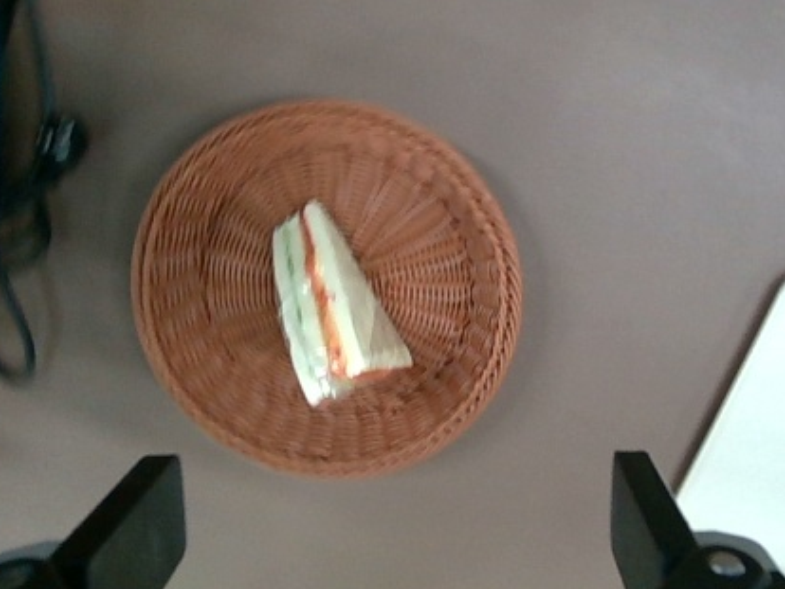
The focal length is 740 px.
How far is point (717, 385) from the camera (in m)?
0.620
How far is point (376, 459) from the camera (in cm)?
57.6
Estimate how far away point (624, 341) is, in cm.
61.4
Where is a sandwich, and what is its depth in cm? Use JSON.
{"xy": [330, 309], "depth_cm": 50.8}
